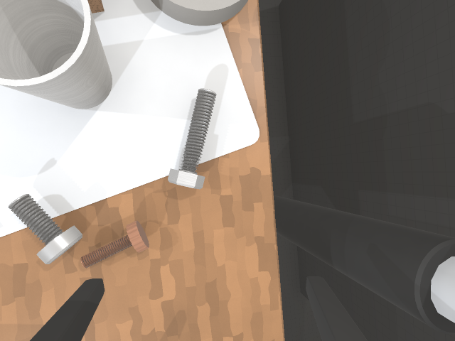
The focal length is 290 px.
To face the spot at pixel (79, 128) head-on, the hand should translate 109 mm left and 37 mm up.
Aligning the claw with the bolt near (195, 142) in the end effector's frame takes 16 mm left and 28 mm up.
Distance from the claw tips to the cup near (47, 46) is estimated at 202 mm.
